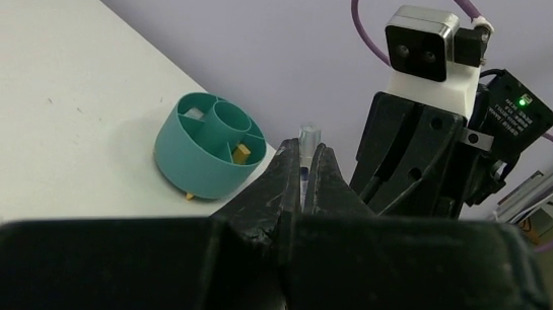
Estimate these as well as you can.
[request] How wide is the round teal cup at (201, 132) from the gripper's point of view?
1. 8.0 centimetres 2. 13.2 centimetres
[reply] 2. 13.2 centimetres
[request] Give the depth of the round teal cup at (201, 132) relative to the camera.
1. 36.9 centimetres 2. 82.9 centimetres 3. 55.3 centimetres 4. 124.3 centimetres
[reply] 3. 55.3 centimetres
